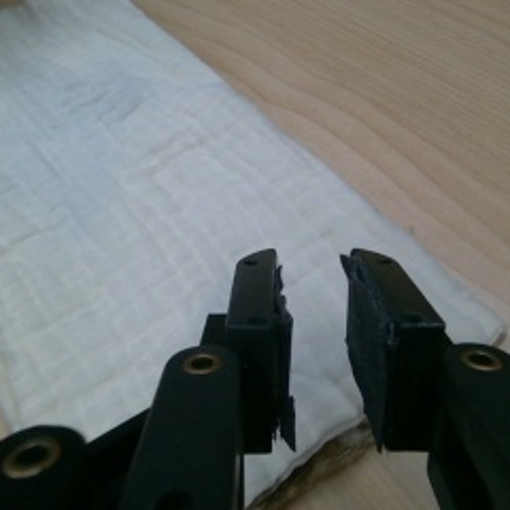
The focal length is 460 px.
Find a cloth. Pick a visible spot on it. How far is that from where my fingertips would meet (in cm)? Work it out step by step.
Where the fingertips would meet: pixel (309, 281), depth ≈ 11.2 cm
Cloth: pixel (111, 192), depth ≈ 19.5 cm
Ahead = object depth - fingertip depth = 19.5 - 11.2 = 8.3 cm
Right of the fingertips ≈ -7.7 cm
Down from the fingertips ≈ -3.3 cm
Total distance = sqrt(ahead^2 + right^2 + down^2) = sqrt(8.3^2 + (-7.7)^2 + (-3.3)^2) = 11.8 cm
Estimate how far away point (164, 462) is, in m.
0.051
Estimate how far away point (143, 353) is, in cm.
15.6
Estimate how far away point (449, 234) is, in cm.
16.8
